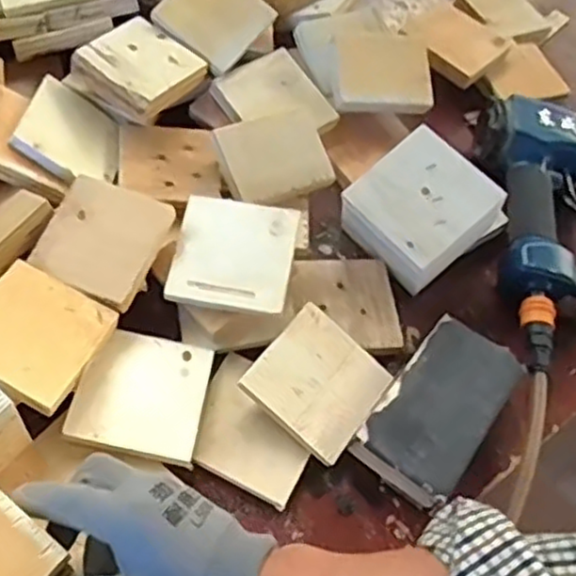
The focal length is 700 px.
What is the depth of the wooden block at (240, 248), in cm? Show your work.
Edges: (176, 247), (291, 265)
Physical size: about 9.1 cm
Apparent size = sqrt((291 - 176)^2 + (265 - 247)^2) = 116 px
Distance = focal length * physical size / apparent size = 700 * 9.1 / 116 = 54.9 cm
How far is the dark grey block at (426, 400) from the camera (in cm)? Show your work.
Edges: (489, 340), (389, 485)
Physical size: about 13.4 cm
Apparent size = sqrt((489 - 389)^2 + (485 - 340)^2) = 176 px
Distance = focal length * physical size / apparent size = 700 * 13.4 / 176 = 53.3 cm
